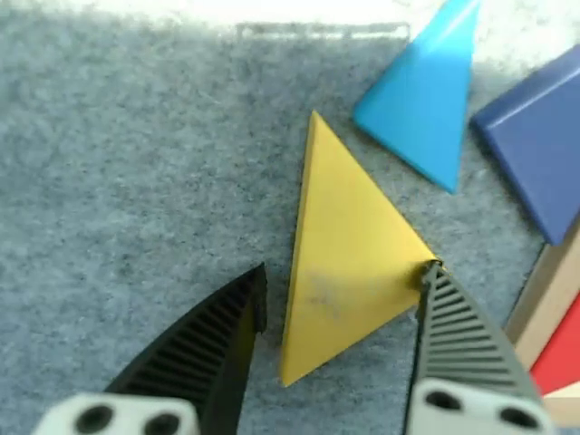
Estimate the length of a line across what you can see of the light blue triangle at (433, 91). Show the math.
Real size ≈ 2.2 cm
Edges: (374, 84), (467, 96)
Size in pixels = √((467 − 374)² + (96 − 84)²) = 94 px
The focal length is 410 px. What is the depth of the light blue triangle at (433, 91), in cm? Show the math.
Distance from the camera = focal length × real size / size in pixels = 410 × 2.2 / 94 = 9.6 cm
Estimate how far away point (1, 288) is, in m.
0.144
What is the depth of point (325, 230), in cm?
11.6
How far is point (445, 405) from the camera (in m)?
0.075
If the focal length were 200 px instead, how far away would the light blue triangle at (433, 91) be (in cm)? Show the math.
Distance from the camera = focal length × real size / size in pixels = 200 × 2.2 / 94 = 4.7 cm
